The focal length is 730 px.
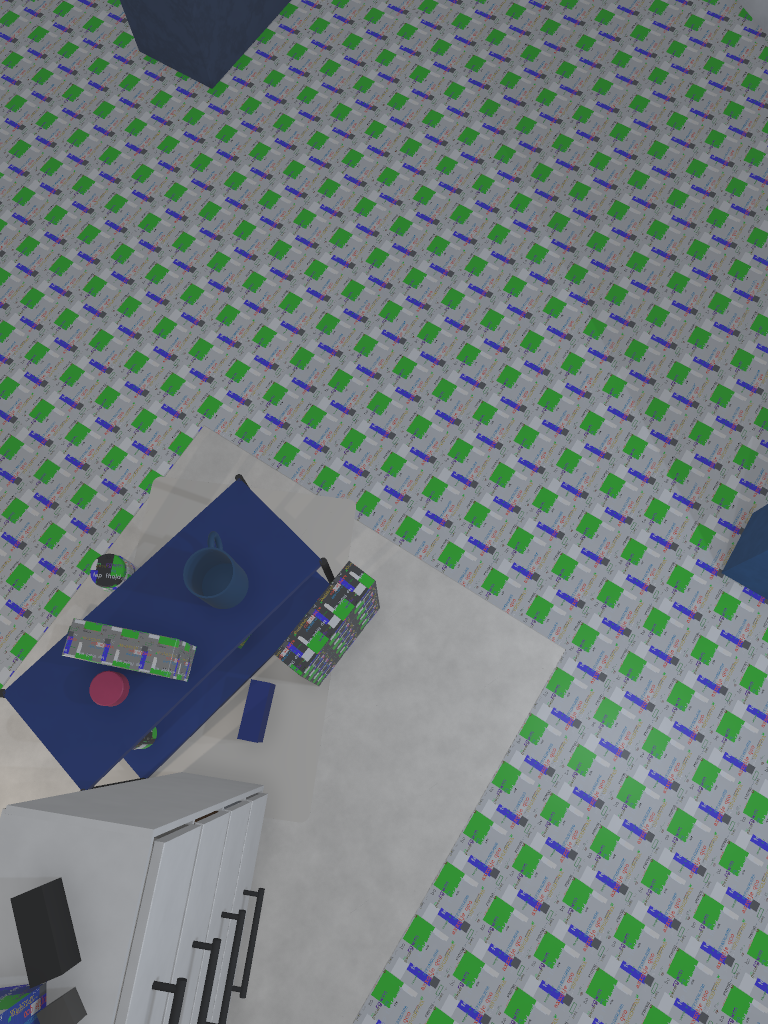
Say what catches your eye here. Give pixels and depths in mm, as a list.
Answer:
- block [45,932]: 690 mm
- box [129,649]: 1059 mm

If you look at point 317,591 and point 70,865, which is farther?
point 317,591

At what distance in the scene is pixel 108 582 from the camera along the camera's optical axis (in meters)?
1.353

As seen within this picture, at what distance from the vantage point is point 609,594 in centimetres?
225.9

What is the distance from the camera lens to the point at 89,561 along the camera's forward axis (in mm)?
2324

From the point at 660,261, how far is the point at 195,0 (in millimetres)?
1883

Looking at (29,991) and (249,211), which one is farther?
(249,211)

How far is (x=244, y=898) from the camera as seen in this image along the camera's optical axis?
1.259 m

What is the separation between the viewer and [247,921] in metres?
1.303

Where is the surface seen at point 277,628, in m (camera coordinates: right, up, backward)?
(-0.211, -0.231, -1.437)

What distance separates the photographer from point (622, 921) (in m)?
1.997

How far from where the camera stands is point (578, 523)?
2.327m

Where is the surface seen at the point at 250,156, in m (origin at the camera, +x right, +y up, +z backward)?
(-0.509, 1.357, -2.772)

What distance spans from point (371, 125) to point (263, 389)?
117.5 centimetres

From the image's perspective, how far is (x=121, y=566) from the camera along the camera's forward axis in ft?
4.465

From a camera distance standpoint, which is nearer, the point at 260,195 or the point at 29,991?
the point at 29,991

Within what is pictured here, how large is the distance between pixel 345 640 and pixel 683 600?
1.356m

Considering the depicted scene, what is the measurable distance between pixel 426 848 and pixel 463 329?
1752 millimetres
